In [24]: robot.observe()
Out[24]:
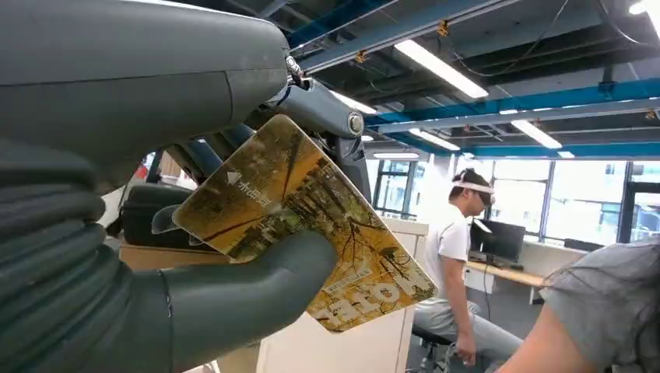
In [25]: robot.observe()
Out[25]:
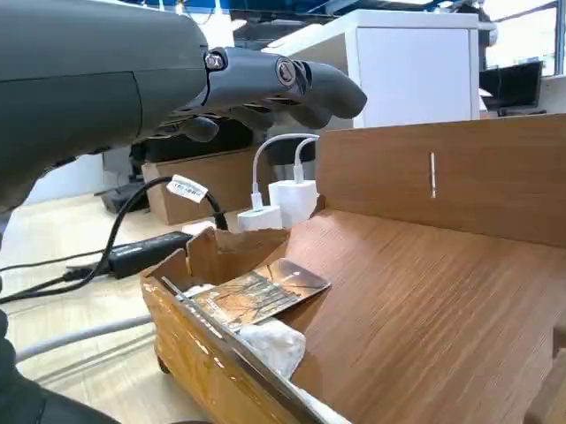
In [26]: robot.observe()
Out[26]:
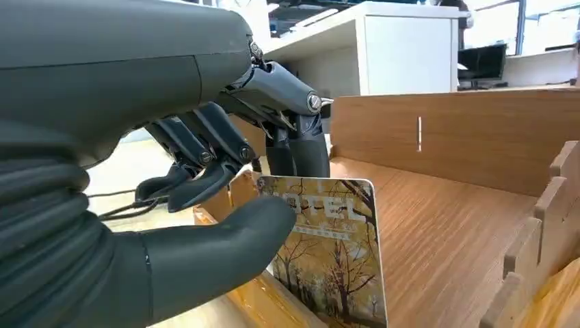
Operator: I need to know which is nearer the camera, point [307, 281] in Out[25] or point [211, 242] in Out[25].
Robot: Point [307, 281] in Out[25]
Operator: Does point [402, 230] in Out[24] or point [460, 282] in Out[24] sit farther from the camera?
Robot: Point [460, 282] in Out[24]
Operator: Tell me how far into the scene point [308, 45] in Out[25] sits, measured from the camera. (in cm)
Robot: 42.9 centimetres
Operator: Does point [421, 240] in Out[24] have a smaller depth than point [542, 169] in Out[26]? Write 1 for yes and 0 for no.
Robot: 0
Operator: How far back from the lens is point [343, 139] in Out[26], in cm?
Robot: 28.6 centimetres
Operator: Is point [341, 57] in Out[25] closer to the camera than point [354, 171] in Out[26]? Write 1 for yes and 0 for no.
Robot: 0
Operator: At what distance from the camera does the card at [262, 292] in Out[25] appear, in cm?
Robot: 22.6 centimetres
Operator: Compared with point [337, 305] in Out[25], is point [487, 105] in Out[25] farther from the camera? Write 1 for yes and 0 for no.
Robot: 1
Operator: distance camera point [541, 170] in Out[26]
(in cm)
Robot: 15.9 centimetres
